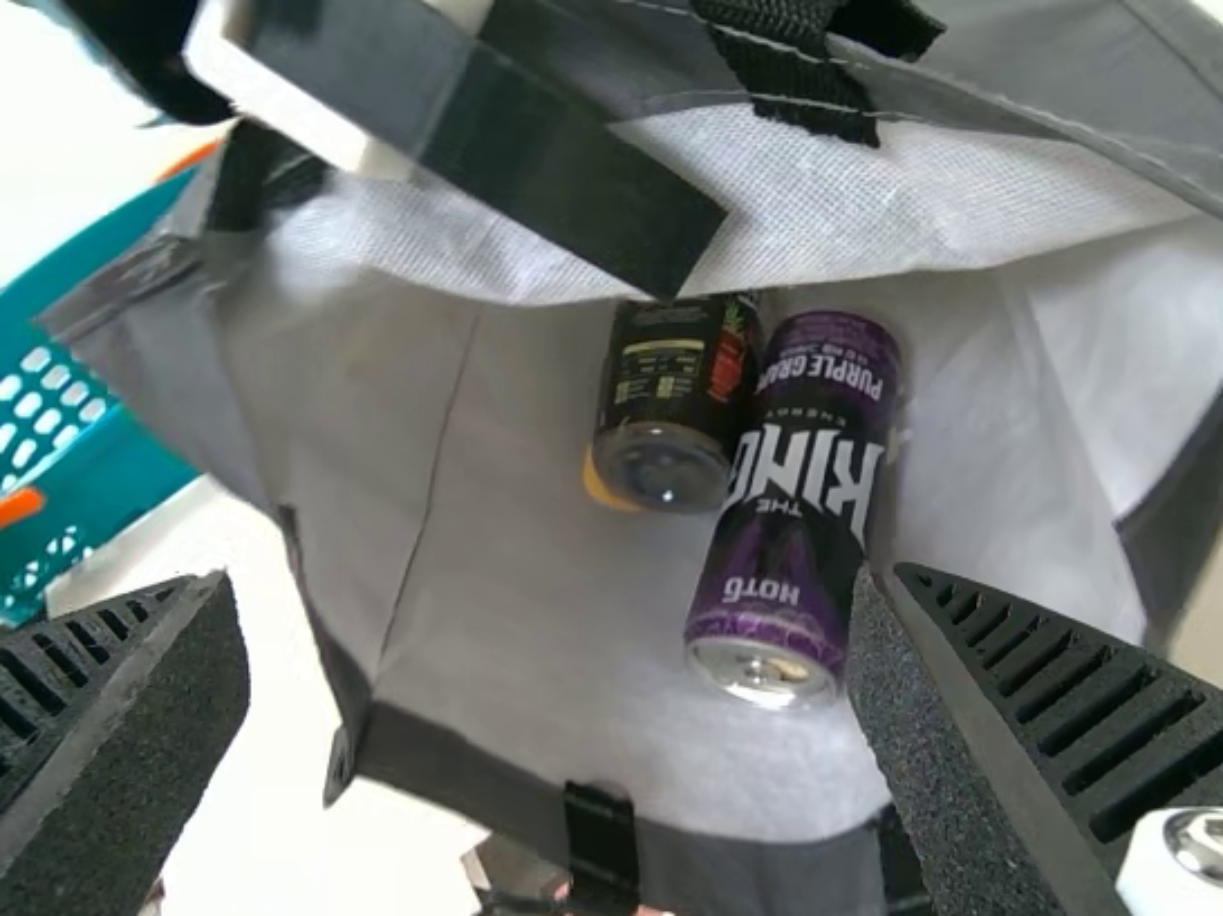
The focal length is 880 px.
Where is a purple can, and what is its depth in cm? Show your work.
Location: (767, 632)
Edges: (729, 495), (867, 522)
Size in pixels = sqrt((867 - 729)^2 + (522 - 495)^2) = 141 px
Physical size: about 4.9 cm
Depth = focal length * physical size / size in pixels = 880 * 4.9 / 141 = 30.6 cm
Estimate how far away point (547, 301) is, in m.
0.200
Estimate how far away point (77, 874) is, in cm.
7.5
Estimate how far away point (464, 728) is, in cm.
25.6
